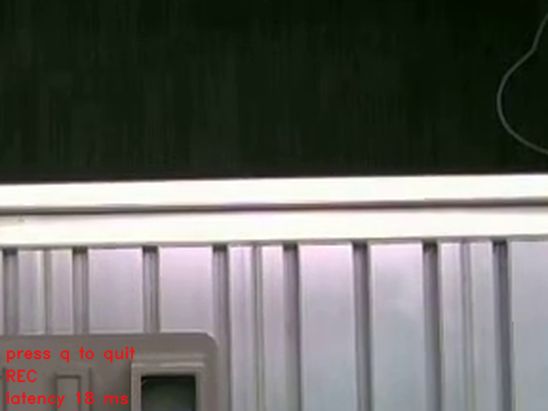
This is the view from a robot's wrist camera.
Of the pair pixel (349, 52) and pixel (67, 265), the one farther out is pixel (349, 52).
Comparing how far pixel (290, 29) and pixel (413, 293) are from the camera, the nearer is pixel (413, 293).
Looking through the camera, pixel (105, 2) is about 1.26m away.
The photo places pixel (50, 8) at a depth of 1.24m.
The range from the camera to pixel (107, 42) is 1.25m.
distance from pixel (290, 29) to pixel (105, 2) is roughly 0.31m
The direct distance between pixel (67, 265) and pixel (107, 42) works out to 0.91m.
